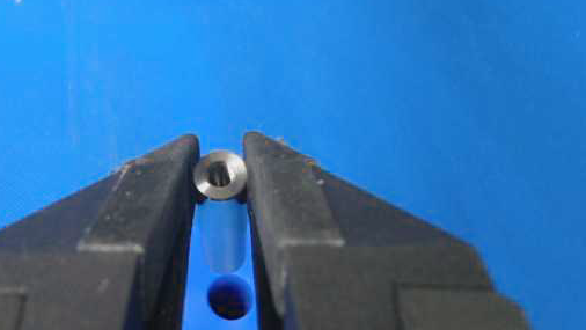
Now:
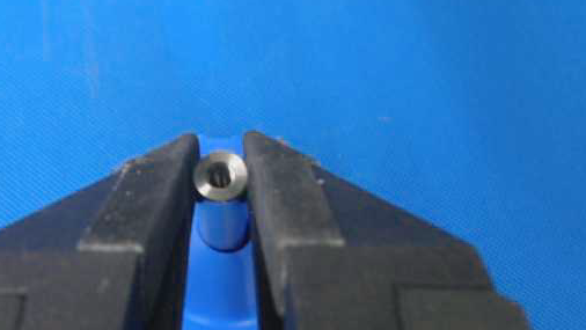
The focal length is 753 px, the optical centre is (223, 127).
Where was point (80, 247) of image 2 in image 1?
on the gripper
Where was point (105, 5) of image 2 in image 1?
[125, 100]
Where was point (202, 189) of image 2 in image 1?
moved
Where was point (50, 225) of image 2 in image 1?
on the gripper
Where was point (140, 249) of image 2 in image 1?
on the gripper
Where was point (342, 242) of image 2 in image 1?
on the gripper
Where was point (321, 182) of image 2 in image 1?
on the gripper
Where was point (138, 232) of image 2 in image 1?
on the gripper
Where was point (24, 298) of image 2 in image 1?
on the gripper
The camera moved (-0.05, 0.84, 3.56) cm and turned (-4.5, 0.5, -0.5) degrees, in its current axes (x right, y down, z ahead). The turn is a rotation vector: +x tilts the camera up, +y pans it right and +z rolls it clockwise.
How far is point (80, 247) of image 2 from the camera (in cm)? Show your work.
In image 1: it moves with the camera, so can't triangulate
Estimated depth: about 7.8 cm
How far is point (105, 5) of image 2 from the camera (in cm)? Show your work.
In image 1: (125, 100)
Lens distortion: small
Corrected for the turn = (125, 100) rotated by (4.5, -0.5, 0.5) degrees = (118, 40)
Parallax in y = 40 - 5 = 35 px
Pixels from centre = 40 - 127 = -87 px
Depth = (focal length * move down - pixels from centre * move ahead) / parallax = (753 * 0.84 - (-87) * 3.56) / 35 = (632.52 - (-309.72)) / 35 = 942.24 / 35 = 26.9 cm
